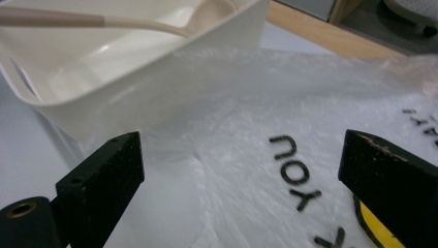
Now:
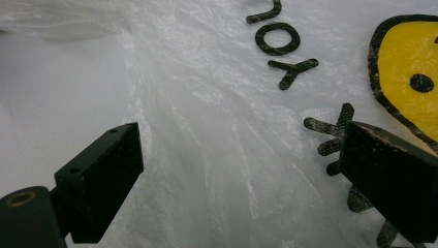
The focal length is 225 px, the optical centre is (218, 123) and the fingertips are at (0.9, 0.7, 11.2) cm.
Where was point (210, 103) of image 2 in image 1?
[254, 222]
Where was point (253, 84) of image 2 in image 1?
[280, 208]
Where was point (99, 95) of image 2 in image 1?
[180, 208]
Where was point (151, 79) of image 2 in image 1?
[216, 201]
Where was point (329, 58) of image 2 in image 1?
[328, 190]
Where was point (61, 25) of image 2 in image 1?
[151, 149]
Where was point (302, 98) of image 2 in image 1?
[312, 220]
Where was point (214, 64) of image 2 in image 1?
[254, 189]
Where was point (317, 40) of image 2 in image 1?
[320, 176]
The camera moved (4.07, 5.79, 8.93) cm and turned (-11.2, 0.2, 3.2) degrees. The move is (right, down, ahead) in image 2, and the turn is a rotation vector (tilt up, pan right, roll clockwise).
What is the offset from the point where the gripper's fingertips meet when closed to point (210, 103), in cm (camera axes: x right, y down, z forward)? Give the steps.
Same point in image 1: (254, 222)
Lens distortion: small
Without the rotation = (254, 222) rotated by (11.2, -0.2, -3.2) degrees = (255, 171)
Shift in y = 171 - 103 = 68 px
Pixels from centre = 171 - 123 = 48 px
Depth = (focal length · move down - pixels from centre · move ahead) / shift = (225 · 5.79 - 48 · 8.93) / 68 = (1302.75 - 428.64) / 68 = 874.11 / 68 = 12.9 cm
Right of the camera = (x - centre x) · depth / focal length = (210 - 218) · 12.9 / 225 = -0.5 cm
Down from the camera = (y - centre y) · depth / focal length = (103 - 123) · 12.9 / 225 = -1.1 cm
From the fingertips = (right, down, depth) - fingertips = (-0.5, -1.1, 12.9) - (0.9, 0.7, 11.2) = (-1.4, -1.8, 1.7) cm
Would the fingertips close on that exact spot? no
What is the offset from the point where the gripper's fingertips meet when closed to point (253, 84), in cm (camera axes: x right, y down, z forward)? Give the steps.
Same point in image 1: (280, 208)
Lens distortion: small
Without the rotation = (280, 208) rotated by (11.2, -0.2, -3.2) degrees = (279, 157)
Shift in y = 157 - 84 = 73 px
Pixels from centre = 157 - 123 = 34 px
Depth = (focal length · move down - pixels from centre · move ahead) / shift = (225 · 5.79 - 34 · 8.93) / 73 = (1302.75 - 303.62) / 73 = 999.13 / 73 = 13.7 cm
Right of the camera = (x - centre x) · depth / focal length = (253 - 218) · 13.7 / 225 = 2.1 cm
Down from the camera = (y - centre y) · depth / focal length = (84 - 123) · 13.7 / 225 = -2.4 cm
From the fingertips = (right, down, depth) - fingertips = (2.1, -2.4, 13.7) - (0.9, 0.7, 11.2) = (1.2, -3.1, 2.5) cm
Would the fingertips close on that exact spot? no
